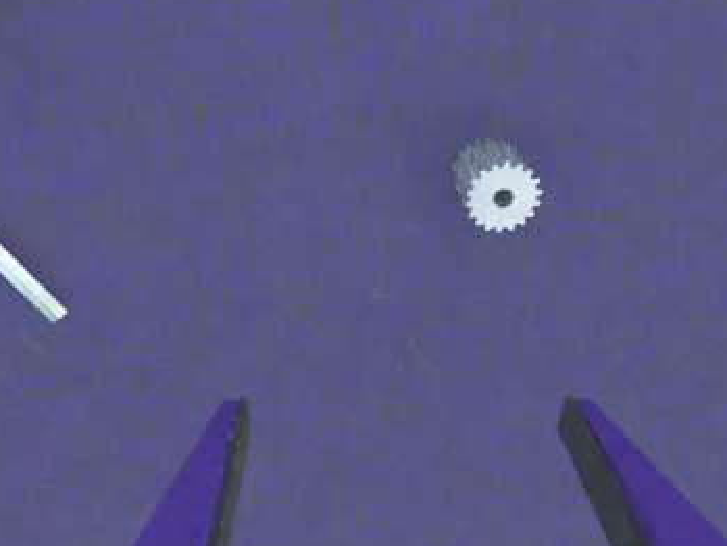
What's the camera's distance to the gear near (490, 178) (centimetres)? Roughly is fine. approximately 15 cm
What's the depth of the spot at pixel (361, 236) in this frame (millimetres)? approximately 186 mm
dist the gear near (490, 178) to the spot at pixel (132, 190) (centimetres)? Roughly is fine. approximately 11 cm
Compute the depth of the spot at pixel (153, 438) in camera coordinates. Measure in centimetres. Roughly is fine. approximately 23 cm
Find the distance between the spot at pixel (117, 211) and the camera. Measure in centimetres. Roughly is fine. approximately 18 cm
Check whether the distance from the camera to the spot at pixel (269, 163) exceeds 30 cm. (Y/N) N
